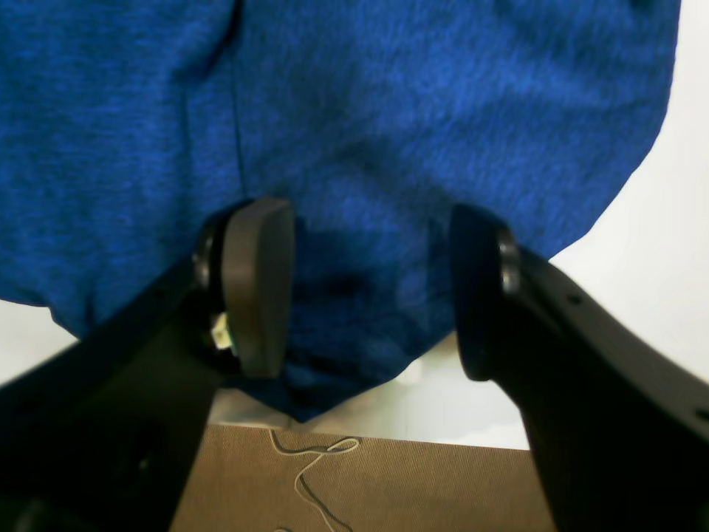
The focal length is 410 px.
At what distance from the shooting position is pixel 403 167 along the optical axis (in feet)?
0.399

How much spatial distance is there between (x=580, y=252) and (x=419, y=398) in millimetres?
94

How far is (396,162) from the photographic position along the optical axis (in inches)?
4.77

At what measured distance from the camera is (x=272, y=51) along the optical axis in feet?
0.382

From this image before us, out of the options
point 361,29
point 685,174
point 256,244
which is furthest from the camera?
point 685,174

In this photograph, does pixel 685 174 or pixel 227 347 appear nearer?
pixel 227 347

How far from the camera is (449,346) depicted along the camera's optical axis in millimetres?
176

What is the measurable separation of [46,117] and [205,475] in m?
1.164

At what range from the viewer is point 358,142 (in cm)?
12.0

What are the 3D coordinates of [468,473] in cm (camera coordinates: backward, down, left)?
(-108.4, 56.3, -30.9)

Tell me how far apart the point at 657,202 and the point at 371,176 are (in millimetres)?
119

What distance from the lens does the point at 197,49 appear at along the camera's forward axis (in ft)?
0.383

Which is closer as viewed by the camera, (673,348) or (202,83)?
(202,83)

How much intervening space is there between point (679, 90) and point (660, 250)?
61 mm

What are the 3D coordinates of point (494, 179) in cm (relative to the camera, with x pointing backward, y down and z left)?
(-12.3, -2.6, -4.3)

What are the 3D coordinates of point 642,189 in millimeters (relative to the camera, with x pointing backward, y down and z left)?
(-154, -30, -113)

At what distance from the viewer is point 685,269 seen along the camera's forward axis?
165mm

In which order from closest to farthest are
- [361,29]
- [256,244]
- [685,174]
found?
[256,244], [361,29], [685,174]

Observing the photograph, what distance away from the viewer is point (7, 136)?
0.399 ft

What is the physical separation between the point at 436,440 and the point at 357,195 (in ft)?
0.422

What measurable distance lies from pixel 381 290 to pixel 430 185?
3.7 centimetres

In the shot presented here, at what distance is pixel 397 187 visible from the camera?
124mm

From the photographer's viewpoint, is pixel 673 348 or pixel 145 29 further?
pixel 673 348
